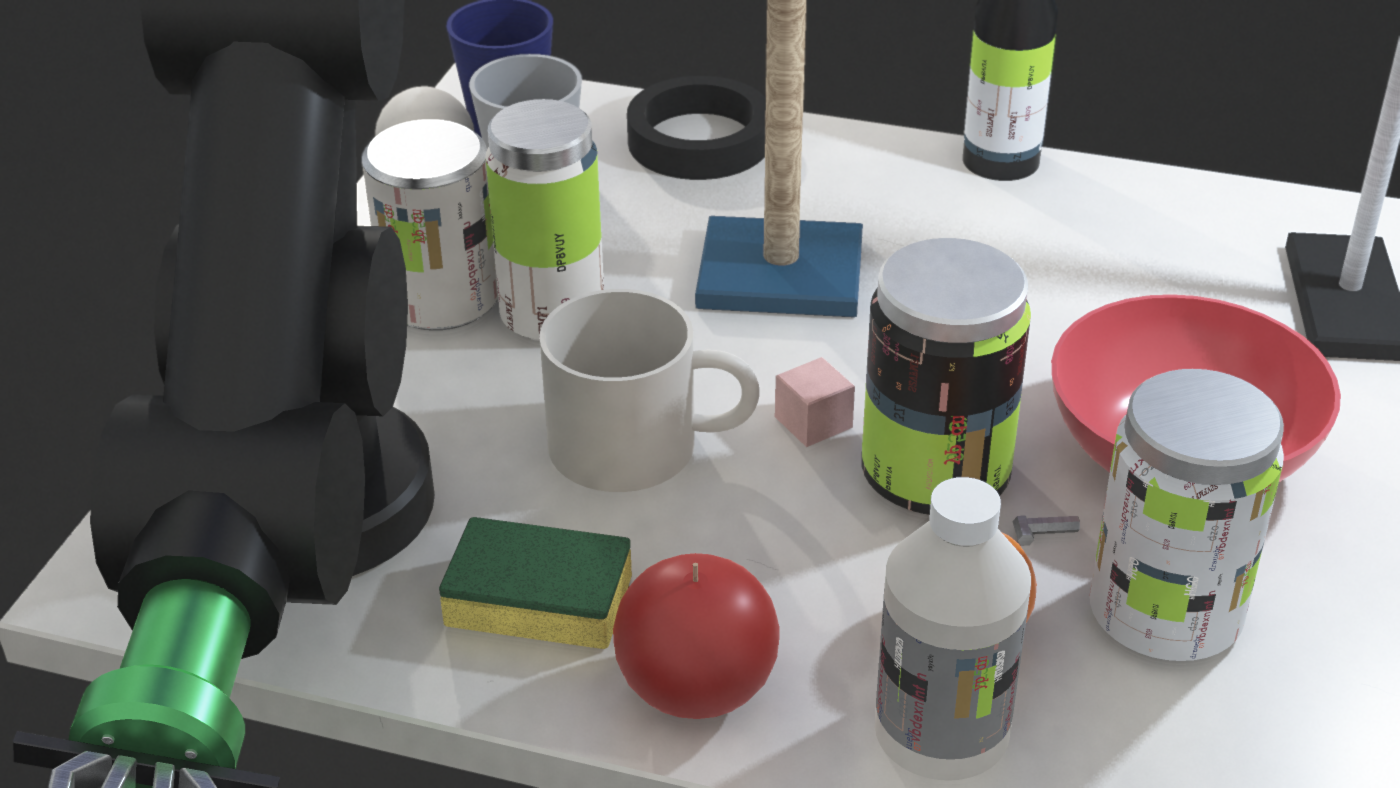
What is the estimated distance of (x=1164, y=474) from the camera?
0.890 m

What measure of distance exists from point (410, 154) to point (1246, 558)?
530 millimetres

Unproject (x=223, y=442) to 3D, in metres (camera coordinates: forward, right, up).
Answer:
(0.874, -0.217, -0.022)

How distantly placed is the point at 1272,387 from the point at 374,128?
179.2 centimetres

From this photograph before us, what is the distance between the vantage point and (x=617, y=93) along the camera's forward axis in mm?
1402

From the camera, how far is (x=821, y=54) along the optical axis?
2.815m

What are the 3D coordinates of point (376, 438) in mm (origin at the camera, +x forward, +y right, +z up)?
(1022, -172, -24)

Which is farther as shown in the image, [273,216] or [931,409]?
[931,409]

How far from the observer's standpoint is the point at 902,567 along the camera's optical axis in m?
0.851

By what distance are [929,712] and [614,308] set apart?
0.322m

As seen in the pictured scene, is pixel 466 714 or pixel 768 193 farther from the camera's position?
pixel 768 193

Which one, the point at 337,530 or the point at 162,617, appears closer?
the point at 162,617

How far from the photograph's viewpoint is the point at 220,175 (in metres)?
0.890

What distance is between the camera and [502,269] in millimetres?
1143

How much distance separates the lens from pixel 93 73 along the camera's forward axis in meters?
2.789

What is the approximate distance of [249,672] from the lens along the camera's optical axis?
0.957 m

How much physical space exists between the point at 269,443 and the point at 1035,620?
39.4 cm
